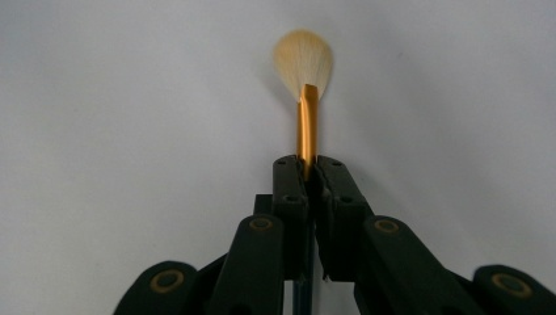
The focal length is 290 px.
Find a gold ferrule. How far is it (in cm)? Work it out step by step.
Location: (307, 105)
Opposite edges: (308, 84), (308, 180)
Apparent size = 180 - 84 = 96 px
Physical size: about 3.3 cm
Distance = focal length * physical size / apparent size = 290 * 3.3 / 96 = 10.0 cm
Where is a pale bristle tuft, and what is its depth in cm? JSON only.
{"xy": [302, 55], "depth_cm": 10.2}
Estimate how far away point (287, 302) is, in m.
0.090
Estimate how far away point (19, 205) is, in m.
0.117
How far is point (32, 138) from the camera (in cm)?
11.7
